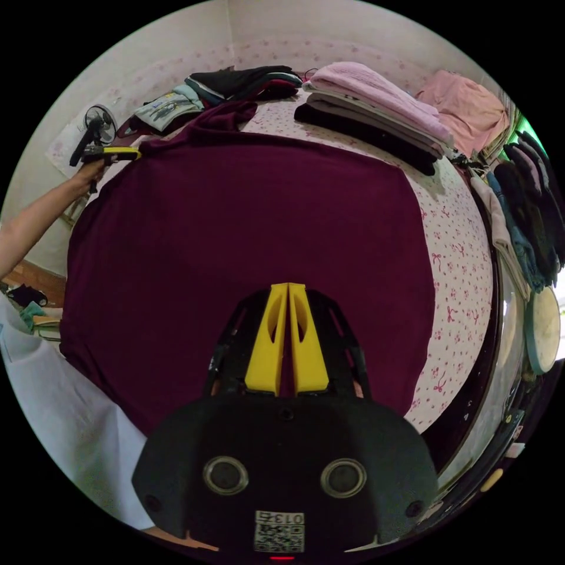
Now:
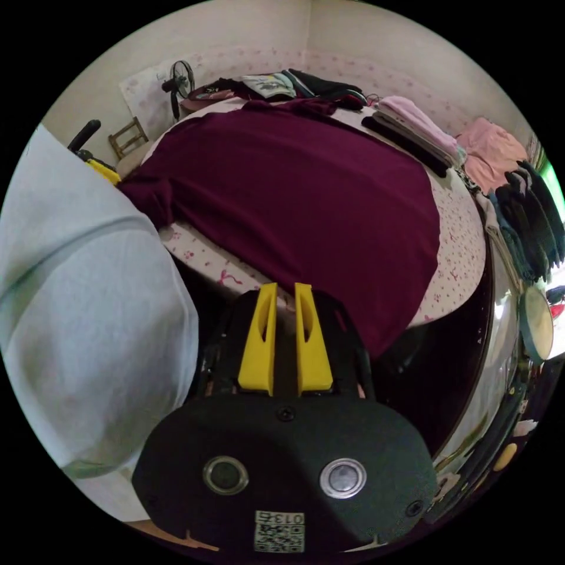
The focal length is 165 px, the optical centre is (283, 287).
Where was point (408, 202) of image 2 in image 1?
[378, 303]
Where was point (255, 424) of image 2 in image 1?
on the gripper
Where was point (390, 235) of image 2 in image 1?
hidden
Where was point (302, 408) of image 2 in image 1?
on the gripper
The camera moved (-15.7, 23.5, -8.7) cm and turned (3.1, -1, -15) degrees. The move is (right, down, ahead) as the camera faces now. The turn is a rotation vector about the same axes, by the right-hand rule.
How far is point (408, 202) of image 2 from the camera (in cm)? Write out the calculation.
In image 1: (378, 303)
Lens distortion: too large to triangulate
Depth by eye ≈ 25.8 cm
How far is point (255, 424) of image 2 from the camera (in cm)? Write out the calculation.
In image 1: it moves with the camera, so can't triangulate
Depth by eye ≈ 4.2 cm
